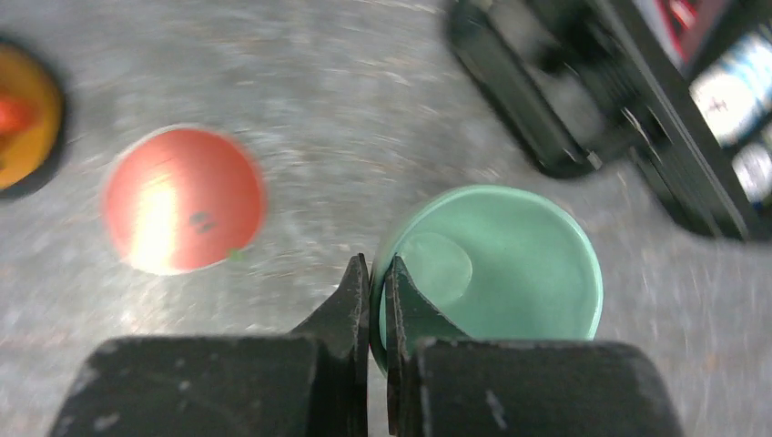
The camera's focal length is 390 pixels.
1. Teleop here, how wide is the red coaster so I can set the jaws (inches)? Return JSON.
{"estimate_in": 3.4}
